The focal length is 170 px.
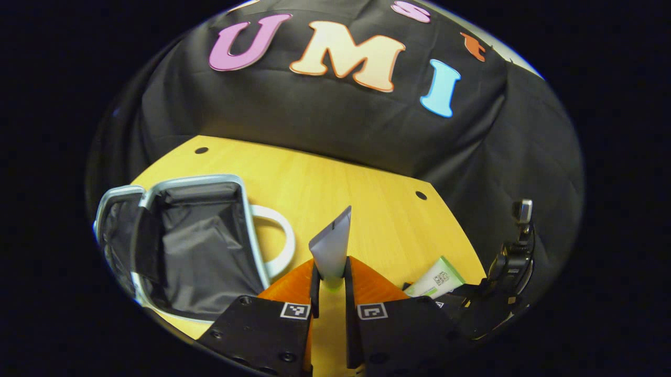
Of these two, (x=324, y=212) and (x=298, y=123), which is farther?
(x=298, y=123)

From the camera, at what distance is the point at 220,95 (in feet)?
1.331

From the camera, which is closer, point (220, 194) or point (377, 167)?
point (220, 194)

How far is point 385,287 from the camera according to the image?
0.083 m

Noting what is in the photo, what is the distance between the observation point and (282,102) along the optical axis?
1.526 ft

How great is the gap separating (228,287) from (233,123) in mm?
603

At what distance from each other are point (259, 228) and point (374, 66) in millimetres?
604

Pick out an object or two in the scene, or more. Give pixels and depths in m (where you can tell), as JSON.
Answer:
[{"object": "table", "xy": [325, 183], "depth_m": 0.496}, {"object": "open suitcase", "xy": [194, 246]}]

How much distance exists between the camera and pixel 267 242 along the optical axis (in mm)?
281

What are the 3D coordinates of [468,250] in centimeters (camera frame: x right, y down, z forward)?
(44.9, 22.5, 39.7)

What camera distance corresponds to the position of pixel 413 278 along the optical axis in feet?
0.940

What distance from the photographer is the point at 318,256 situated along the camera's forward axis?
0.094 meters

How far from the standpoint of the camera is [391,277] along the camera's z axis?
284 millimetres

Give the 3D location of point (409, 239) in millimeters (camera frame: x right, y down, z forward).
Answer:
(192, 141, 388)

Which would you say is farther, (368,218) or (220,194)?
(368,218)

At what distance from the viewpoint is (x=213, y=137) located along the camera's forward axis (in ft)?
1.800

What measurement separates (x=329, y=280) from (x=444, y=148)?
0.734 m

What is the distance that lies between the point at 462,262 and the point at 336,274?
47.5 cm
